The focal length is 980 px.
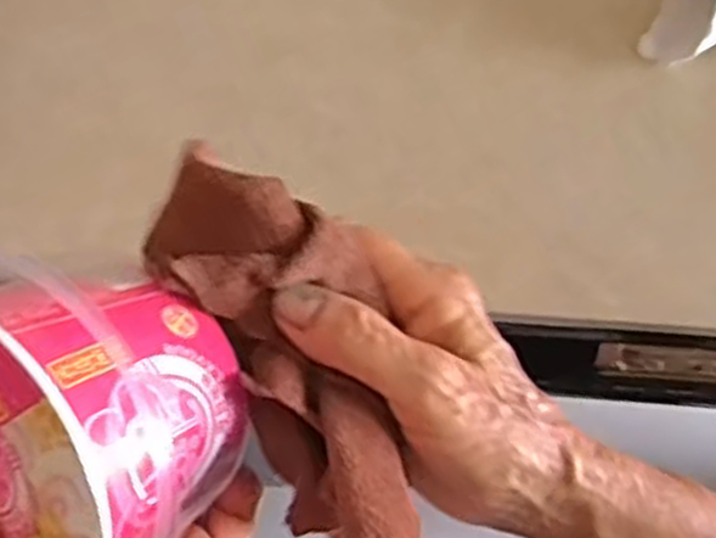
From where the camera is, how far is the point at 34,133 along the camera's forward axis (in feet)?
1.66

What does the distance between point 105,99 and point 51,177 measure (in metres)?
0.05

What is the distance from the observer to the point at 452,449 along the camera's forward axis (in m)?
0.30

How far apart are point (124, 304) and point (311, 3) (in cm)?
26.0

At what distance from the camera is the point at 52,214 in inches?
19.14

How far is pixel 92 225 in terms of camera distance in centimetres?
47.9

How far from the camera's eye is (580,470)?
0.31m

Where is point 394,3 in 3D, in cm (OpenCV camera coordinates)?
(2.1, -12.9, 50.1)

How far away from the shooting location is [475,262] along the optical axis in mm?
450

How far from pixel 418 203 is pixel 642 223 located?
0.10 meters

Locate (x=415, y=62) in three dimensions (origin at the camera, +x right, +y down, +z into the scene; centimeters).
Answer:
(3.1, -9.9, 48.9)

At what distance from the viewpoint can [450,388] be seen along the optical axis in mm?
297

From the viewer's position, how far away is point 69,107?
0.51 m

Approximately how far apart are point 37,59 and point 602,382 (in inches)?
15.25

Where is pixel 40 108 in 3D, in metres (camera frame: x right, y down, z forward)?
(-0.150, -0.075, 0.510)

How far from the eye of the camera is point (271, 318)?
0.31 metres

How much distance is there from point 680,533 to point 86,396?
195 millimetres

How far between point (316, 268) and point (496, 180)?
7.06 inches
